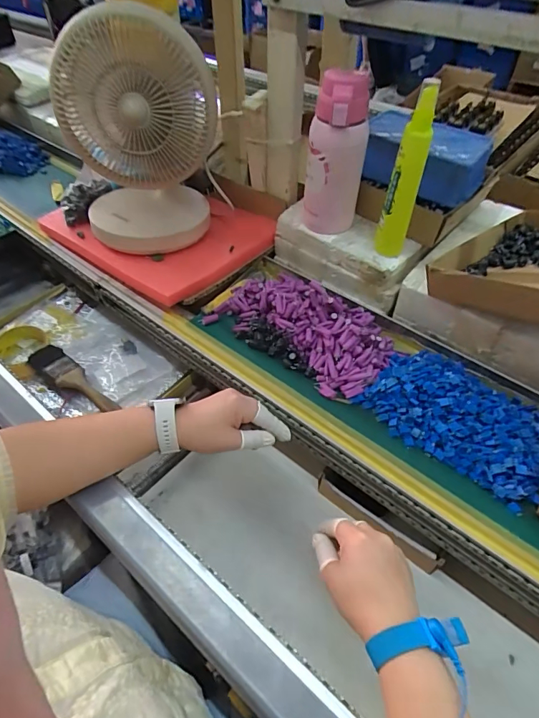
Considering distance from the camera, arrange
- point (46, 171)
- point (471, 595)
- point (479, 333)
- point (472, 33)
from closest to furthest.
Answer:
point (472, 33), point (471, 595), point (479, 333), point (46, 171)

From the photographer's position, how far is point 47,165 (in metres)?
0.921

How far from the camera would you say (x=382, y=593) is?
35.0cm

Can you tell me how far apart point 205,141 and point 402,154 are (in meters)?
0.262

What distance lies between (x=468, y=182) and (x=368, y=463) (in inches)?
17.60

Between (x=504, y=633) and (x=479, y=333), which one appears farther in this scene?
(x=479, y=333)

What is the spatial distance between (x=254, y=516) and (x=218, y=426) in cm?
16.6

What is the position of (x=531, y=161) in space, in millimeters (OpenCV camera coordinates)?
(506, -381, 853)

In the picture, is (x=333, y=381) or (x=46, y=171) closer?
(x=333, y=381)

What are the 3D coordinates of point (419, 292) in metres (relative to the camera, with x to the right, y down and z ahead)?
(0.207, -0.092, 0.604)

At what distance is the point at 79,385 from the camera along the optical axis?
0.626m

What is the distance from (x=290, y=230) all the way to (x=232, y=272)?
11.4cm

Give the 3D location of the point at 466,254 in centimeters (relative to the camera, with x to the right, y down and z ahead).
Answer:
(26.9, -14.2, 59.8)

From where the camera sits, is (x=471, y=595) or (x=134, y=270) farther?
(x=134, y=270)

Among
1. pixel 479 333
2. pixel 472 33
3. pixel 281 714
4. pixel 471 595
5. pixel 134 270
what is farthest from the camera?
pixel 134 270

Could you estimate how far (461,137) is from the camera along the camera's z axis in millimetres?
664

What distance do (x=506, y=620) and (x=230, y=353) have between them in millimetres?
440

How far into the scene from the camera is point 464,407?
1.629 feet

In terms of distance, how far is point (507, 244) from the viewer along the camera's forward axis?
617mm

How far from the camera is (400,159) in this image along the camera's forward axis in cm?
53.5

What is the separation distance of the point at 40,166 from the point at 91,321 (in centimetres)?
42.0

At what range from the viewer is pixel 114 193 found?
70.8cm

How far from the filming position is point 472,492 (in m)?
0.454
